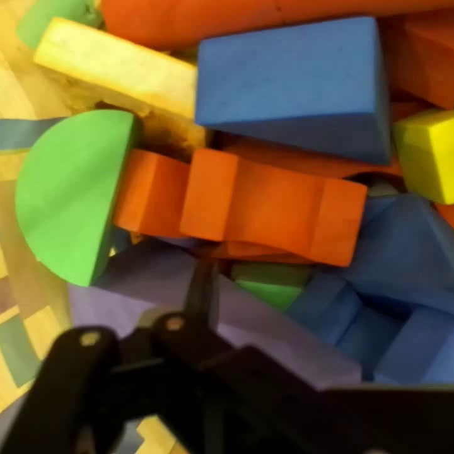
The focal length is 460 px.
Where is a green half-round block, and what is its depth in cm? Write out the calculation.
Position in the image: (69, 195)
Opposite edges: (51, 272), (86, 112)
Size in pixels = sqrt((86 - 51)^2 + (272 - 112)^2) = 164 px
Actual size: about 7.1 cm
Distance from the camera = focal length * actual size / size in pixels = 460 * 7.1 / 164 = 19.9 cm
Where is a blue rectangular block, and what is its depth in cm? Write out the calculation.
Position in the image: (293, 79)
Opposite edges: (287, 26), (294, 146)
Size in pixels = sqrt((294 - 287)^2 + (146 - 26)^2) = 120 px
Actual size: about 4.8 cm
Distance from the camera = focal length * actual size / size in pixels = 460 * 4.8 / 120 = 18.4 cm
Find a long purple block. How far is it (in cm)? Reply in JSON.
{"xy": [268, 321], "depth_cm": 20.5}
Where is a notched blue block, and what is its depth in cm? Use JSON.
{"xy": [420, 343], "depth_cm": 18.3}
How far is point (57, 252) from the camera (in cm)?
20.3
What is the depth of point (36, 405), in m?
0.085
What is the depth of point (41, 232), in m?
0.201
